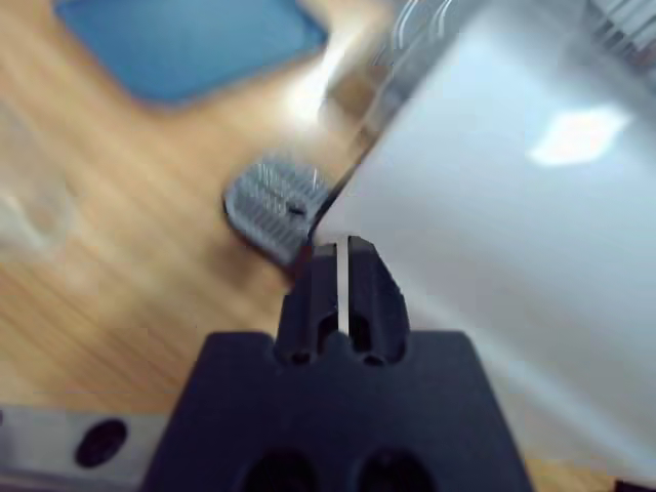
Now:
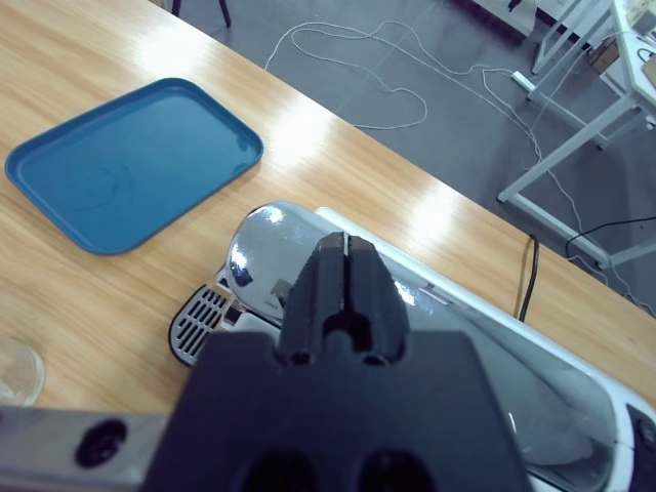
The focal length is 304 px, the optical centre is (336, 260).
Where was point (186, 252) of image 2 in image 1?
[240, 123]
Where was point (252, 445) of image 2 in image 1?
on the gripper
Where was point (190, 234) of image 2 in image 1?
[245, 105]
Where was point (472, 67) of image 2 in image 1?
hidden
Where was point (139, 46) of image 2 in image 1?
out of view
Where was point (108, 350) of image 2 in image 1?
[151, 208]
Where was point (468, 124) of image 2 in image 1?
hidden
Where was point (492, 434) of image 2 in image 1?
on the gripper
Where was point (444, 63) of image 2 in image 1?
hidden
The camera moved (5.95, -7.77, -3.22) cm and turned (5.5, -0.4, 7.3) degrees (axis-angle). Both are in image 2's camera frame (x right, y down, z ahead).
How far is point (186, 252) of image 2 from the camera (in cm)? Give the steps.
In image 1: (240, 123)
Lens distortion: small
With the camera's turn undone = (240, 123) rotated by (-5.5, 0.4, -7.3) degrees = (231, 169)
Parallax in y = 169 − 252 = -83 px
Pixels from centre = 169 − 260 = -91 px
Depth = (focal length × move down − pixels from centre × move ahead) ÷ parallax = (304 × (-7.77) − (-91) × (-3.22)) ÷ (-83) = (-2362.08 − 293.02) ÷ (-83) = -2655.1 ÷ (-83) = 32.0 cm
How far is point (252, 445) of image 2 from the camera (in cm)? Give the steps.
In image 1: it moves with the camera, so can't triangulate
Depth ≈ 4.2 cm
